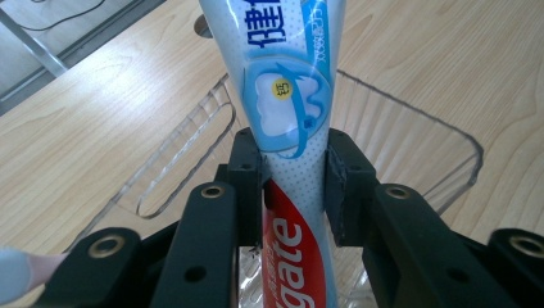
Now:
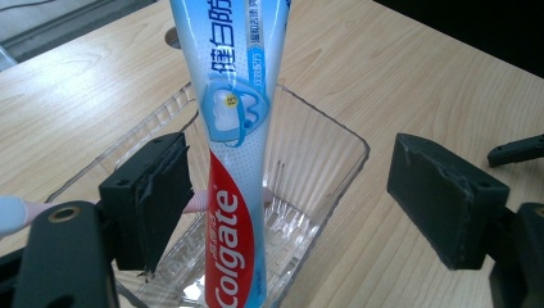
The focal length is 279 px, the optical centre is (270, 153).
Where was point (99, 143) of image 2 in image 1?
[138, 151]
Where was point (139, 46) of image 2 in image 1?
[169, 41]
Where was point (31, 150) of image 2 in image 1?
[75, 165]
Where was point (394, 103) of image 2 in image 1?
[475, 69]
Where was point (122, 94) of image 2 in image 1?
[156, 95]
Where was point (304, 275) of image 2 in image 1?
hidden
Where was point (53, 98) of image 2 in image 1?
[91, 108]
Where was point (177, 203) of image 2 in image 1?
on the gripper
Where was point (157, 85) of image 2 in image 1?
[190, 81]
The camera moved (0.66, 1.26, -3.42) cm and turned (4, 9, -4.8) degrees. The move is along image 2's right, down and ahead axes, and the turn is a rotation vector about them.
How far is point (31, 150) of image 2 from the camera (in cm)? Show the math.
In image 1: (75, 165)
Lens distortion: small
Without the rotation = (75, 165) rotated by (-4, -9, 4.8) degrees = (-1, 167)
Disparity in x = -1 - 31 = -32 px
Pixels from centre = -1 - 270 = -271 px
Depth = (focal length * move right - pixels from centre * move ahead) / disparity = (279 * 0.66 - (-271) * (-3.42)) / (-32) = (184.14 - 926.82) / (-32) = -742.68 / (-32) = 23.2 cm
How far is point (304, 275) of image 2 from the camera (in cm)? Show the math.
In image 1: hidden, so can't triangulate
Estimated depth: about 19.9 cm
